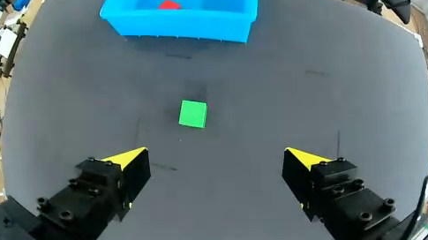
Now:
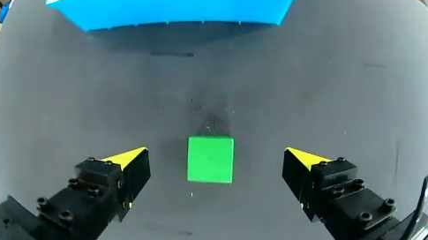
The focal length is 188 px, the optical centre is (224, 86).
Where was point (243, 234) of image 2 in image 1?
[208, 172]
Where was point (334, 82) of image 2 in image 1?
[278, 81]
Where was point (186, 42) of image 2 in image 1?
[187, 50]
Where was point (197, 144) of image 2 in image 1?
[186, 103]
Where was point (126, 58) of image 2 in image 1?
[150, 56]
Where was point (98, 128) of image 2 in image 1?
[127, 96]
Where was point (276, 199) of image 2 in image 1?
[231, 150]
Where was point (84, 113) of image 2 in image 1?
[117, 87]
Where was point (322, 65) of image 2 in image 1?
[271, 70]
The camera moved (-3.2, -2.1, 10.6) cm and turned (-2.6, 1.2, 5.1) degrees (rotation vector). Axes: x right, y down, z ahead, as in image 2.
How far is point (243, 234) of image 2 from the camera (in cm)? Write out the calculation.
Same point in image 1: (208, 172)
Lens distortion: too large to triangulate
Depth by eye ≈ 11.8 cm
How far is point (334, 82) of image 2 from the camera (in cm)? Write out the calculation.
Same point in image 1: (278, 81)
Lens distortion: too large to triangulate
Depth by eye ≈ 14.9 cm
